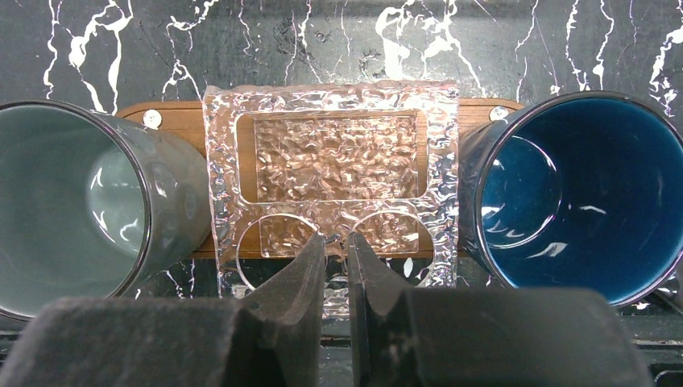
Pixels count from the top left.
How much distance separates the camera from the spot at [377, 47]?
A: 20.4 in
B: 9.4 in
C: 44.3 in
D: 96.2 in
B
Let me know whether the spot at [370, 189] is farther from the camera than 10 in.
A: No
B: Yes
A
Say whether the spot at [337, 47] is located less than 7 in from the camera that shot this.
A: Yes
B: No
B
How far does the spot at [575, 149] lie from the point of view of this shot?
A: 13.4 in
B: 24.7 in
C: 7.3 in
C
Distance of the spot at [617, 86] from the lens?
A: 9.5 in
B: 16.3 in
A
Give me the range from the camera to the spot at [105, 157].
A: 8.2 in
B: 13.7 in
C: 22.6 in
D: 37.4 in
A
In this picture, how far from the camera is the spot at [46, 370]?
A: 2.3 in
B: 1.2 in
B
